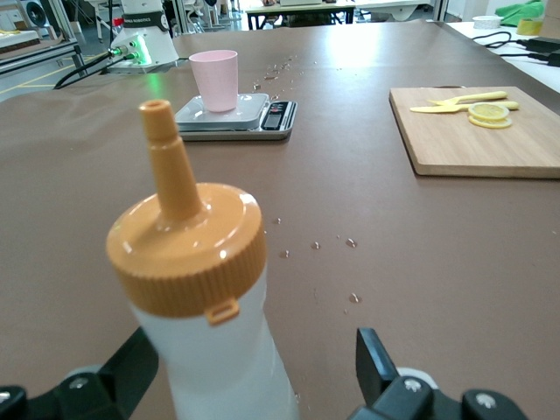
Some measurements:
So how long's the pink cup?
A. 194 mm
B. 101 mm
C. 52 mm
B
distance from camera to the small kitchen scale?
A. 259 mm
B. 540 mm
B
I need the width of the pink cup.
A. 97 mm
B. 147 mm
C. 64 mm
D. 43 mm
C
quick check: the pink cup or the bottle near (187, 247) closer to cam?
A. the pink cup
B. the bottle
B
